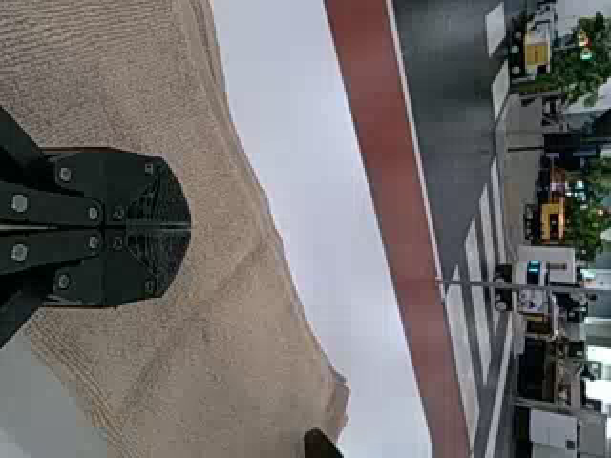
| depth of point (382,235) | 8.4 ft |
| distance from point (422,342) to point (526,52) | 22.2 ft |
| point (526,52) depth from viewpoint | 24.4 ft |
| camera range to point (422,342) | 10.5 ft |
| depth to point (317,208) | 1.3 ft |
